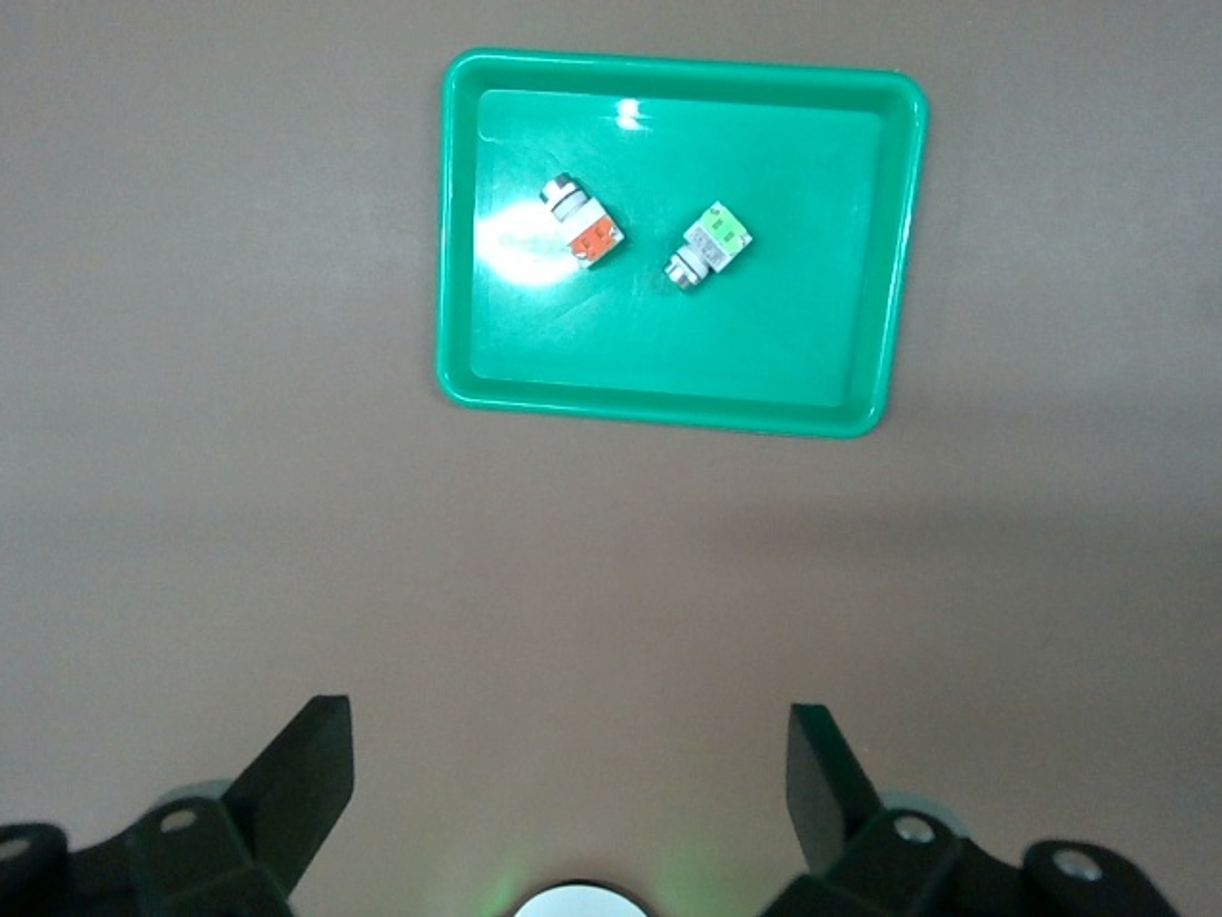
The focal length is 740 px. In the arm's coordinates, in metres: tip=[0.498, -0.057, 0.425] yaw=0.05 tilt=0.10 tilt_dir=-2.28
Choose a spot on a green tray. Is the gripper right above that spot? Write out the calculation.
Green tray: pixel (778, 344)
Going straight down, the gripper lands at: (640, 458)
Gap right in the picture ≈ 0.107 m
Gap up in the picture ≈ 0.088 m
Picture right, in the arm's axes = (cos(yaw), sin(yaw)) = (cos(0.05), sin(0.05)) = (0.999, 0.050)
Picture up, in the arm's axes = (-sin(yaw), cos(yaw)) = (-0.050, 0.999)
Move = gap right × picture right + gap up × picture up = 0.107 × (0.999, 0.050) + 0.088 × (-0.050, 0.999) = (0.102, 0.093) m
New position = tip + move = (0.498, -0.057) + (0.102, 0.093) = (0.600, 0.036) m
Length of the move = √(0.102² + 0.093²) = 0.138 m
Lined up (within 0.02 m)? 0.138 ≥ 0.02, so no
